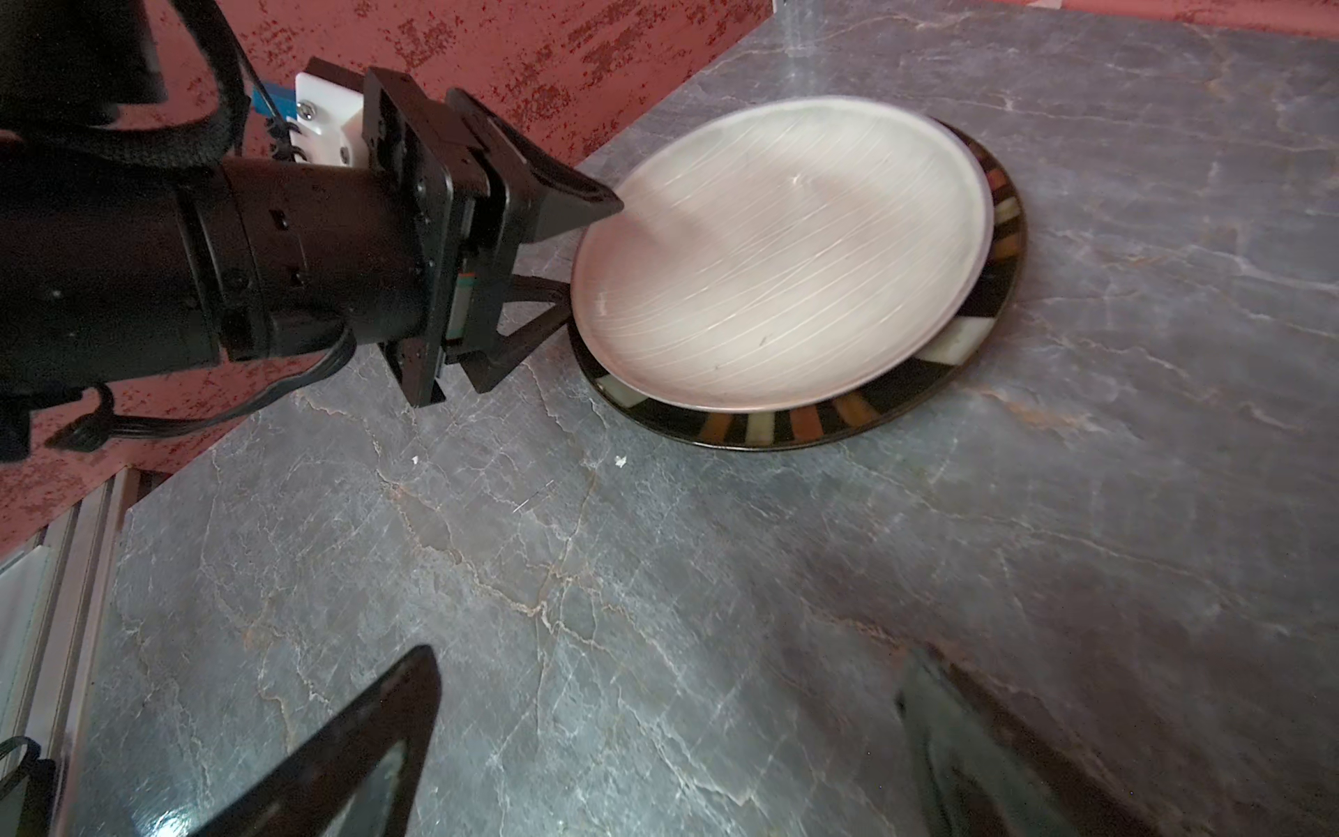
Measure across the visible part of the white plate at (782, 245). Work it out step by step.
True span ≈ 19.6 cm
Opposite edges: (575, 317), (989, 194)
Apparent span = √((989 - 575)² + (317 - 194)²) = 432 px
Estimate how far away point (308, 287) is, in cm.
13.8
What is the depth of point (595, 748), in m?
0.176
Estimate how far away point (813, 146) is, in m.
0.266
